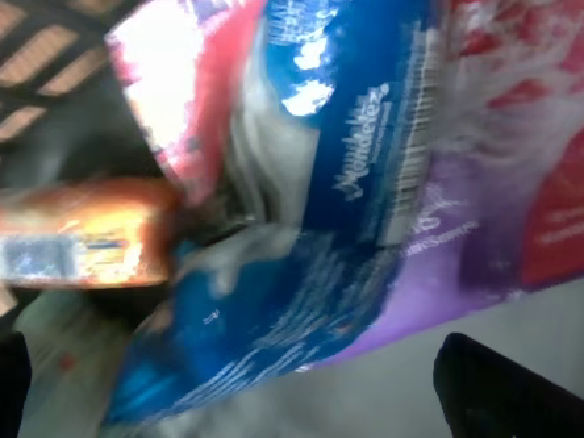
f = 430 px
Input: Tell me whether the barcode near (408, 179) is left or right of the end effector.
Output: Right
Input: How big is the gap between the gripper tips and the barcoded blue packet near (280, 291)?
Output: About 2 centimetres
